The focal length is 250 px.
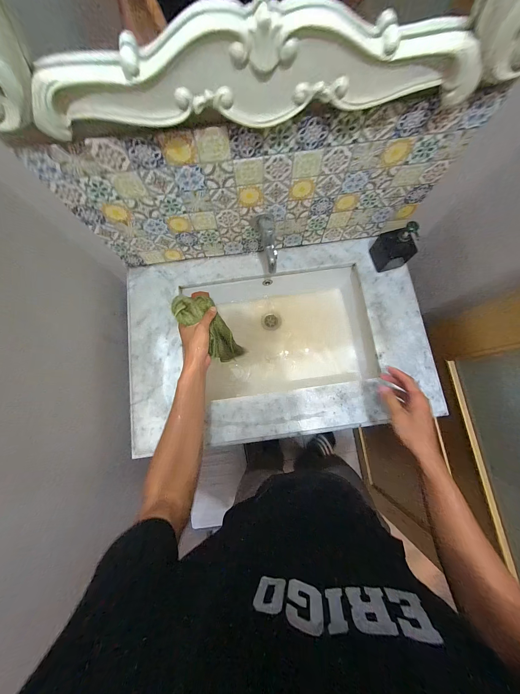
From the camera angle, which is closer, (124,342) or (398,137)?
(398,137)

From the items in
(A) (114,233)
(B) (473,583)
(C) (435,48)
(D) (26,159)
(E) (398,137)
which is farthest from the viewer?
(A) (114,233)

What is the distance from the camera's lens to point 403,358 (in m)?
0.568

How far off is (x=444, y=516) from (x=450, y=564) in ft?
0.190

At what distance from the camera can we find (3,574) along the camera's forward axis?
1.055ft

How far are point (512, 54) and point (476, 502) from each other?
30.83 inches

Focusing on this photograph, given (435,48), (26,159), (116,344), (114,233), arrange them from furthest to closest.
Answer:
(116,344) > (114,233) > (26,159) > (435,48)

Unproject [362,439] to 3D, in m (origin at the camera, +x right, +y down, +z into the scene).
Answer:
(0.518, 0.464, 1.237)

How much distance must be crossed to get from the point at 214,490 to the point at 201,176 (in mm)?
923

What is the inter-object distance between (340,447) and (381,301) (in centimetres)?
98.0

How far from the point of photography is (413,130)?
0.373 m

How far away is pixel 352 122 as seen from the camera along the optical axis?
1.145 ft

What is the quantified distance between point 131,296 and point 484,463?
0.915 meters

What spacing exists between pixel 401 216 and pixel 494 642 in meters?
0.691

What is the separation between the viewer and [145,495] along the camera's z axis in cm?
35.8

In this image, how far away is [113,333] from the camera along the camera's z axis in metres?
0.598

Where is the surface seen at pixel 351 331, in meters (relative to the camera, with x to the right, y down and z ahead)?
(0.262, -0.045, 0.704)

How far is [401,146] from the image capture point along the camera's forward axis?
1.301 feet

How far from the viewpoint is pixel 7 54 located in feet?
0.763

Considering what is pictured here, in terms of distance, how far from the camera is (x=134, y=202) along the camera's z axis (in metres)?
0.437

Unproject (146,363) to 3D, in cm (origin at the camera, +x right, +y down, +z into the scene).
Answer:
(-26.6, 4.0, 57.6)

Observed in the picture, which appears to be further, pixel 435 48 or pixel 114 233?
pixel 114 233
